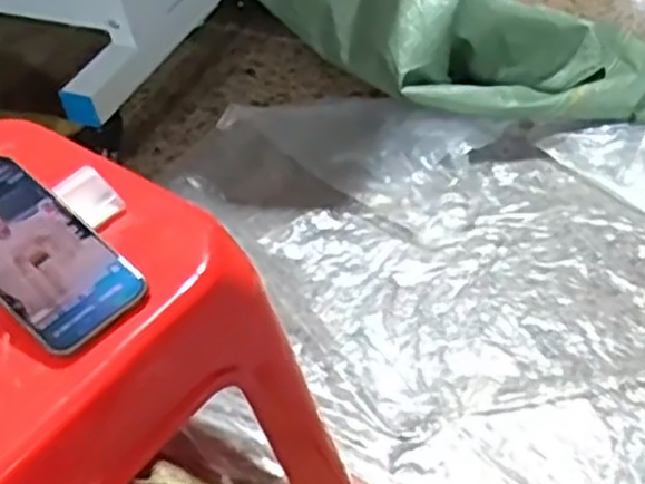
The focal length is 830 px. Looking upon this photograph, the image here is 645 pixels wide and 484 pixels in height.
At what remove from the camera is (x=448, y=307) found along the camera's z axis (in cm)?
117.4

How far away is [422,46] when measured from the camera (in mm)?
1342

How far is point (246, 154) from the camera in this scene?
1440mm

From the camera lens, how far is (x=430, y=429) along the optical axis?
1.039 m

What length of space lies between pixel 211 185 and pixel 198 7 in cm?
40.7

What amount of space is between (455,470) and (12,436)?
60.5 cm

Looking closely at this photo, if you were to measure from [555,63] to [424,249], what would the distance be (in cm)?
44.9

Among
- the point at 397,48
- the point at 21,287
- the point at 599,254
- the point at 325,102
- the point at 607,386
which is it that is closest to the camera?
the point at 21,287

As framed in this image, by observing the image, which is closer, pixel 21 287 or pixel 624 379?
pixel 21 287

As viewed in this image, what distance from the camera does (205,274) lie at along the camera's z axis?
23.77 inches

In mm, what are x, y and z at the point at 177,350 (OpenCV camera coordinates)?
(-101, 76, 598)

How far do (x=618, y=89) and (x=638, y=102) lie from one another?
38 millimetres

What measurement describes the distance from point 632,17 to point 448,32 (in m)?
0.515

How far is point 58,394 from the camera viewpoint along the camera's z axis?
538mm

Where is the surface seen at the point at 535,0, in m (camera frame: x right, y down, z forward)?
(0.469, -0.533, 1.787)

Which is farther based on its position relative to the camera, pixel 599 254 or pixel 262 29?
pixel 262 29

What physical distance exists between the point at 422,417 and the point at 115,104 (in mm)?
746

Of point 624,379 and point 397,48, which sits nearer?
point 624,379

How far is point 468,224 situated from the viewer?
129.2 centimetres

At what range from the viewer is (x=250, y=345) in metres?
0.643

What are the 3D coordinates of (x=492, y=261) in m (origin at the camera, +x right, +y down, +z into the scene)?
(0.253, 0.029, 1.221)

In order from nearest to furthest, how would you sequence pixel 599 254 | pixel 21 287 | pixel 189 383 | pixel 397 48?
pixel 21 287 → pixel 189 383 → pixel 599 254 → pixel 397 48

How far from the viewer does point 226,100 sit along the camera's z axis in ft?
5.099
